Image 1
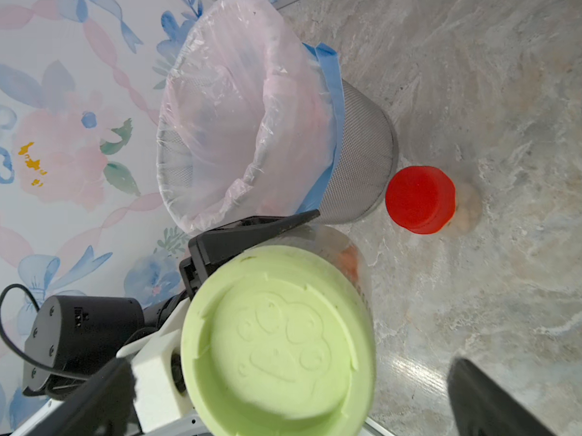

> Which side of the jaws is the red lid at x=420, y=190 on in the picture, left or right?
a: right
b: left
a
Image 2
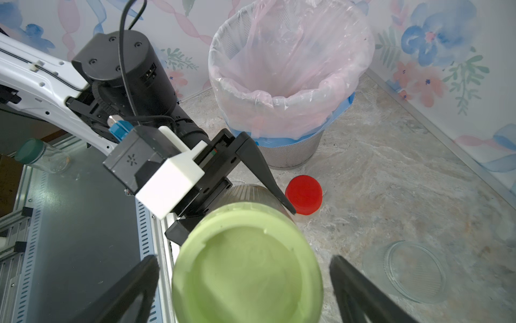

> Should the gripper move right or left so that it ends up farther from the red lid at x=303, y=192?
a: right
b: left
b
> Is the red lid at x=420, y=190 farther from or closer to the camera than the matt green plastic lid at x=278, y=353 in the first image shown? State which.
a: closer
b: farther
b
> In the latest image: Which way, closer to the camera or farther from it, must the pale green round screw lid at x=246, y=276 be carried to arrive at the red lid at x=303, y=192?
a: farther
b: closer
a
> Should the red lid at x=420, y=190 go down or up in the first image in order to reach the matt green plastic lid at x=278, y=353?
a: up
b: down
b
